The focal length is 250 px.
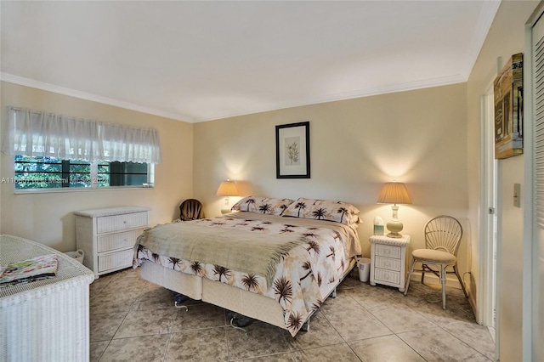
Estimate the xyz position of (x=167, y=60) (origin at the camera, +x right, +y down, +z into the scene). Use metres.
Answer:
(-1.06, -1.22, 2.51)

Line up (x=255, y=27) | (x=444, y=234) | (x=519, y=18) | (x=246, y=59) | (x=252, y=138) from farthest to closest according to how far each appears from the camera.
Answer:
(x=252, y=138)
(x=444, y=234)
(x=246, y=59)
(x=255, y=27)
(x=519, y=18)

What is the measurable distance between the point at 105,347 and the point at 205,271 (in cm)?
88

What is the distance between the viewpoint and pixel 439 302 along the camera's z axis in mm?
2547

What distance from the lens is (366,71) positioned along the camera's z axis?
9.13ft

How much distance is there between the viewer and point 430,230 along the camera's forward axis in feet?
9.91

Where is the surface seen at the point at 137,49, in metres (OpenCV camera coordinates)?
(-1.25, -1.21, 2.29)

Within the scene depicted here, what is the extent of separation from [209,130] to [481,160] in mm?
4134

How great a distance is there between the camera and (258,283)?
192cm

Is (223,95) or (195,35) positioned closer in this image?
(195,35)

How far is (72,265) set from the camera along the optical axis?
1209 mm

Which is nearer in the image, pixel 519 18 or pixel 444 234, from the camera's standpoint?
pixel 519 18

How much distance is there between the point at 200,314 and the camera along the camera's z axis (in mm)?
2359

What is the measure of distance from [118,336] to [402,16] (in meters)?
3.35

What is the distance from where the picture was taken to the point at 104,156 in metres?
3.62

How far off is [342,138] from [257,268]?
2.37 m

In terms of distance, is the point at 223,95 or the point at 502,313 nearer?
the point at 502,313

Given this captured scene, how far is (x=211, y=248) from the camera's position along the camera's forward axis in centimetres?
216

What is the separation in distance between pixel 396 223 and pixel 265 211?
1723 mm

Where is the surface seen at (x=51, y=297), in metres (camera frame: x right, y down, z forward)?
(-0.87, 0.46, 0.98)

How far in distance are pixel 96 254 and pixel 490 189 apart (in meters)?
4.33

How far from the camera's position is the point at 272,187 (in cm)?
416

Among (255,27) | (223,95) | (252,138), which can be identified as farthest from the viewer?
(252,138)
